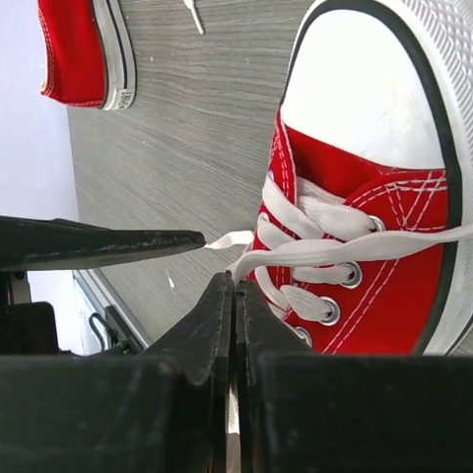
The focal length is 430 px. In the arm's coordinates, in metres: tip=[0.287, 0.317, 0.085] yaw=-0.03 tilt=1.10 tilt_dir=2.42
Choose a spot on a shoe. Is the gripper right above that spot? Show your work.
Shoe: at (92, 71)
Where the gripper would land: (275, 276)
Offset right in the picture ≈ -0.249 m
Offset up in the picture ≈ 0.093 m
Picture right, in the arm's axes = (cos(yaw), sin(yaw)) = (cos(-0.03), sin(-0.03)) = (1.000, -0.030)
Picture up, in the arm's axes = (-sin(yaw), cos(yaw)) = (0.030, 1.000)
Move = offset right × picture right + offset up × picture up = -0.249 × (1.000, -0.030) + 0.093 × (0.030, 1.000) = (-0.246, 0.100) m
Goal = tip + move = (0.287, 0.317) + (-0.246, 0.100) = (0.041, 0.417) m
Length of the move = √((-0.246)² + 0.100²) = 0.266 m
Lined up (within 0.02 m)? 0.266 ≥ 0.02, so no
